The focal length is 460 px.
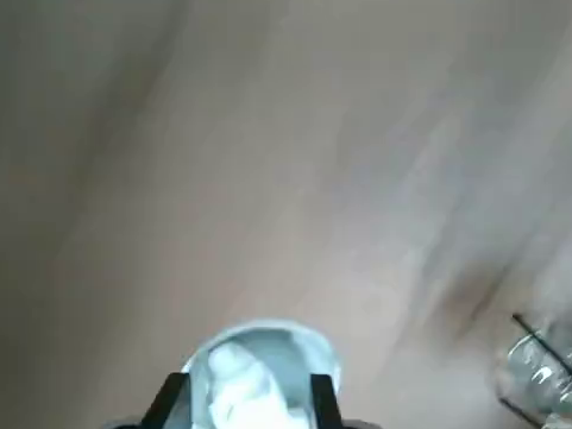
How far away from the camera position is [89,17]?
0.869 ft

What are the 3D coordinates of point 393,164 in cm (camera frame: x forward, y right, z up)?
(35.1, 8.0, 3.7)

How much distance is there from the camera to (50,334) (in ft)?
1.066

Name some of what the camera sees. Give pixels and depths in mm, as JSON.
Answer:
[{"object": "crucible", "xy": [299, 354], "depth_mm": 158}, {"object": "modeling clay", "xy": [251, 420], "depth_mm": 134}]

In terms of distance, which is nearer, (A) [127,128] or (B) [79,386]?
(A) [127,128]

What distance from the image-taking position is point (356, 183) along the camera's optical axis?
34.9 cm

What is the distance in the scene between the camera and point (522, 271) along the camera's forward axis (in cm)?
42.7

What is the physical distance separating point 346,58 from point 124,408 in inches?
12.52

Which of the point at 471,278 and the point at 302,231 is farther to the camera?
the point at 471,278

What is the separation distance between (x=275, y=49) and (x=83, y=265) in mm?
193

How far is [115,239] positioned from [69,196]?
41mm

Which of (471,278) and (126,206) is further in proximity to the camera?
(471,278)

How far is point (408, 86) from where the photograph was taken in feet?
1.088

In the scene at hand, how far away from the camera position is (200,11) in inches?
11.00

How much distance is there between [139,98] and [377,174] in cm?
17.6

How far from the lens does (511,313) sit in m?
0.444

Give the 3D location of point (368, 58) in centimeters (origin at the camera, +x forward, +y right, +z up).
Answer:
(31.7, 5.5, 10.4)

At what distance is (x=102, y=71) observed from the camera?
27.6 centimetres
